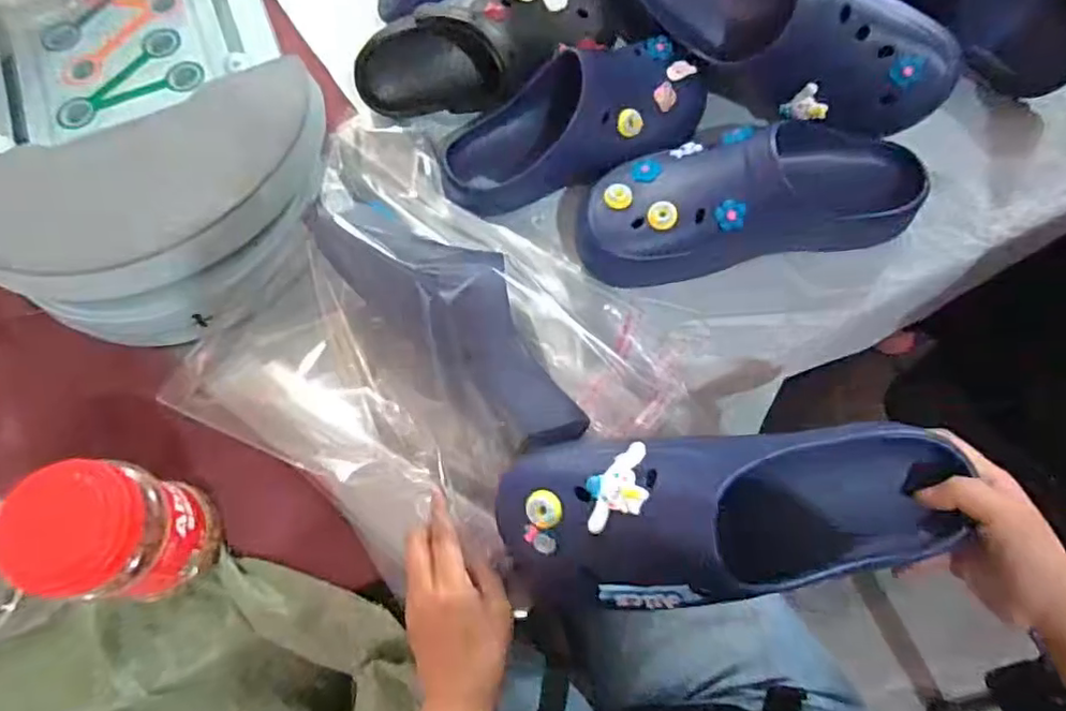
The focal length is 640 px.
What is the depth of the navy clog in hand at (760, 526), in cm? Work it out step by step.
Edge pixels: (495, 496), (971, 475)
True span ≈ 33.1 cm
Span in the image = √((971 - 495)² + (496 - 475)²) = 476 px
Distance = focal length · true span / span in the image = 640 · 33.1 / 476 = 44.5 cm
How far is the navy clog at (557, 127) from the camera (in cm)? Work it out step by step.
Edge pixels: (441, 181), (701, 73)
True span ≈ 26.5 cm
Span in the image = √((701 - 441)² + (181 - 73)²) = 282 px
Distance = focal length · true span / span in the image = 640 · 26.5 / 282 = 60.1 cm
